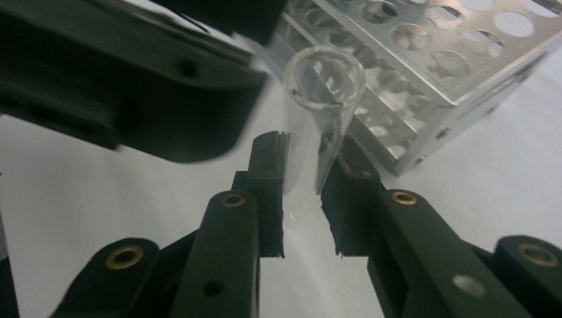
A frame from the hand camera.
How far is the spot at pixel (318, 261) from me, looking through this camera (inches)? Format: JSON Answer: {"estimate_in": 6.4}
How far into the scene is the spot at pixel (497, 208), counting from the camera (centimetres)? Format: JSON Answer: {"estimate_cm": 17.2}
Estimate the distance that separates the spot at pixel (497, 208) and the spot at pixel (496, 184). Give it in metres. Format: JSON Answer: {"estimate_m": 0.016}
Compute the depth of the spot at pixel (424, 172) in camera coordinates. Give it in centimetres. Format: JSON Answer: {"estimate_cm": 18.5}
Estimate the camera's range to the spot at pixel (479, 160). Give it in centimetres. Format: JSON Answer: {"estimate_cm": 18.8}
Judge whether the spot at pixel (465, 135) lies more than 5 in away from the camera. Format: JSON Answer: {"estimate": true}
